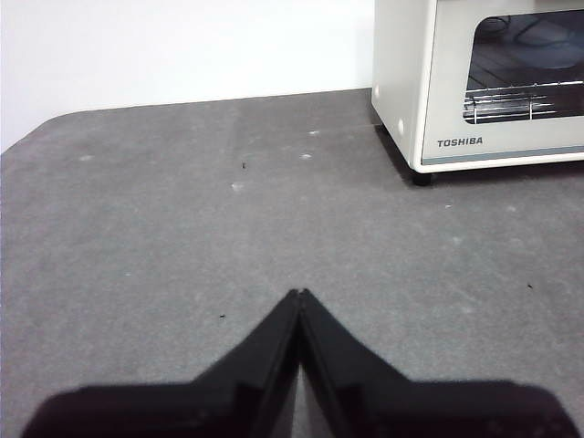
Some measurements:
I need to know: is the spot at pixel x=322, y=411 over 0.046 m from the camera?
yes

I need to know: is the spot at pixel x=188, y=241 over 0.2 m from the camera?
yes

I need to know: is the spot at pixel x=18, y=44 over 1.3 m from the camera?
no

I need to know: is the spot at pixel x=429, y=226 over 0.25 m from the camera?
yes

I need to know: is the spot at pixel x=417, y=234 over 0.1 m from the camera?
yes

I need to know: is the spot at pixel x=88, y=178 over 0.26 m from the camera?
yes

